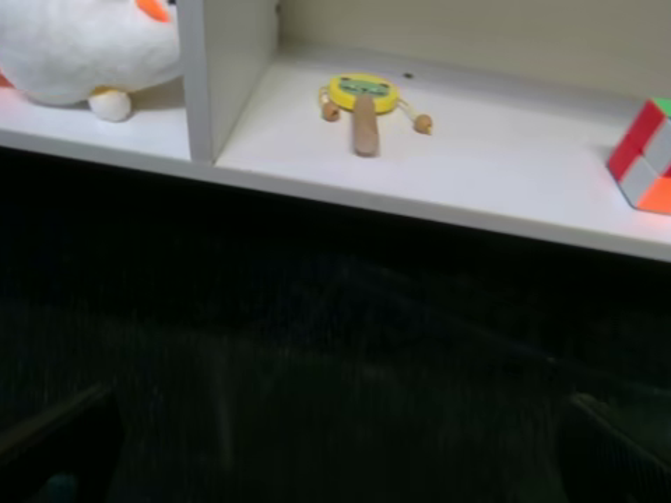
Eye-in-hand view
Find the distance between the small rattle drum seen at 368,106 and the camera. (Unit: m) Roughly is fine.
The small rattle drum seen at 368,106 appears at a camera distance of 0.31 metres.
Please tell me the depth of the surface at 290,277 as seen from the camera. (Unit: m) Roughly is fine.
The surface at 290,277 lies at roughly 0.33 metres from the camera.
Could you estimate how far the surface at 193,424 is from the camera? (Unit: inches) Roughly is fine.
The distance between the lens and the surface at 193,424 is 10 inches.
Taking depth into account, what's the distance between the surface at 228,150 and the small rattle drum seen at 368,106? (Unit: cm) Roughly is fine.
In the real scene, the surface at 228,150 and the small rattle drum seen at 368,106 are separated by 10 centimetres, point to point.
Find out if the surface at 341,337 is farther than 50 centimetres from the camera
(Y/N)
N.
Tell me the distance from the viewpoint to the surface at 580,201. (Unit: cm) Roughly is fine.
The estimated depth of the surface at 580,201 from the camera is 27 centimetres.
